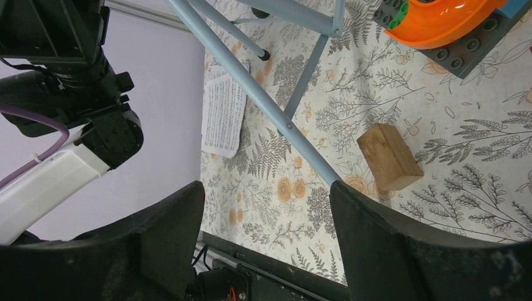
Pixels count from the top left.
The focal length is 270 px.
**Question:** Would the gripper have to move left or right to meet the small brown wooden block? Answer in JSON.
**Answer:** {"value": "right"}

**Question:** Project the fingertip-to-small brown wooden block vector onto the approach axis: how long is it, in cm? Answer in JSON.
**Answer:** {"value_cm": 6.7}

